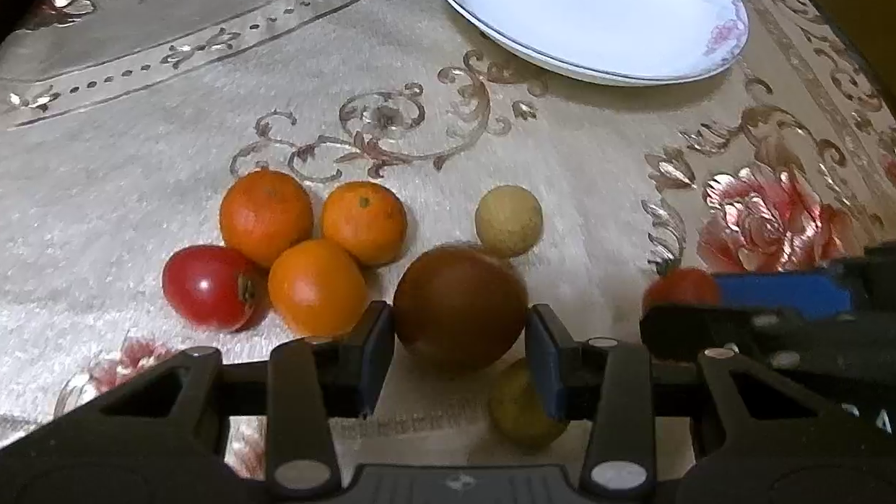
Question: With the photo rotated by two full turns, is the red tomato at (211, 287) to the left or right of the dark brown-red tomato at (459, 308)?
Answer: Left

Question: If a robot that mixes up left and right were told to grab the one on the left in this view, which of the dark brown-red tomato at (459, 308) or the red tomato at (211, 287) would it grab?
Answer: The dark brown-red tomato

